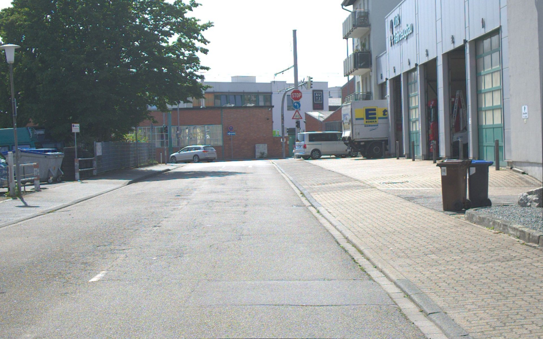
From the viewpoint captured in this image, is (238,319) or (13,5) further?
(13,5)

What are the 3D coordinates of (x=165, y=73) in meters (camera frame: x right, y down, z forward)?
(-5.35, -4.73, 49.85)

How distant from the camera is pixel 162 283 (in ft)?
34.3

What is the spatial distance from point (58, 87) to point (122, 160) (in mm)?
5242

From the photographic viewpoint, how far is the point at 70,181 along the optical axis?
35.9 m

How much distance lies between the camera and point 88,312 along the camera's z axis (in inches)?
343

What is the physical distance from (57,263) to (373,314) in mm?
5464

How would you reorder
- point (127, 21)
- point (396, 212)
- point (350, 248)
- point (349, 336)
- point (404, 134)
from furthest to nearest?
point (404, 134) > point (127, 21) > point (396, 212) > point (350, 248) > point (349, 336)

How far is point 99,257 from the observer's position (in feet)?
42.6

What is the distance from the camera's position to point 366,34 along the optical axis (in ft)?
238

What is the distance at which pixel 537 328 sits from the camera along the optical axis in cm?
750

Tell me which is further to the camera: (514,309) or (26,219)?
(26,219)

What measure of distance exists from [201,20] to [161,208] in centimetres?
3125

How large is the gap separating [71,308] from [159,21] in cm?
4283

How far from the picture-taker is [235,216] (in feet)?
63.7

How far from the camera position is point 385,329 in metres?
7.94

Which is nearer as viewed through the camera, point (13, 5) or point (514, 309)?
point (514, 309)

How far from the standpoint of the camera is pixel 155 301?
9.41m

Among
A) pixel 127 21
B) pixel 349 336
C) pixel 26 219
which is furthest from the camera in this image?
pixel 127 21

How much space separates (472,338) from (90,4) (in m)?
42.4

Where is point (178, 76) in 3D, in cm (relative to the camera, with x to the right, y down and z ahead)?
(-477, -465, 5064)

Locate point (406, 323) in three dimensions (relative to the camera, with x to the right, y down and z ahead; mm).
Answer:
(1159, 1321, 8199)

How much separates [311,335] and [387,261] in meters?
4.44
